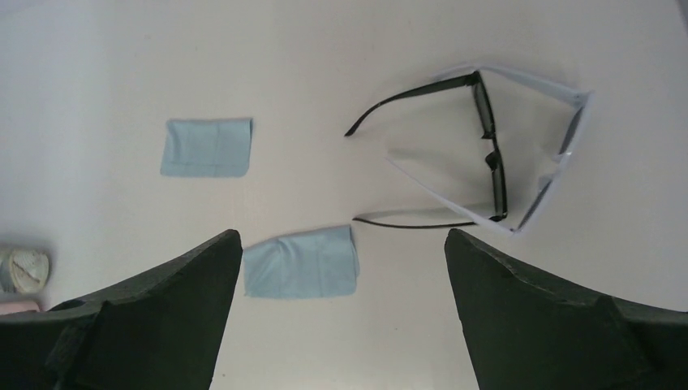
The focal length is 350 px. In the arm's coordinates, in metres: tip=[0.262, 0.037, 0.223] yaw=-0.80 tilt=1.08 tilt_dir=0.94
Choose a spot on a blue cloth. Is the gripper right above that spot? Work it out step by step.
Blue cloth: at (299, 266)
Where the gripper would land: (408, 245)
Gap right in the picture: about -0.119 m
Gap up in the picture: about -0.022 m
Picture right, in the arm's axes = (cos(yaw), sin(yaw)) = (cos(-0.80), sin(-0.80)) = (0.697, -0.717)
Picture up, in the arm's axes = (-sin(yaw), cos(yaw)) = (0.717, 0.697)
Move = gap right * picture right + gap up * picture up = -0.119 * (0.697, -0.717) + (-0.022) * (0.717, 0.697) = (-0.099, 0.070) m
Target = tip + move = (0.262, 0.037) + (-0.099, 0.070) = (0.163, 0.107) m
Distance to move = sqrt((-0.099)^2 + 0.070^2) = 0.121 m
Lined up (within 0.02 m)? 0.121 >= 0.02, so no
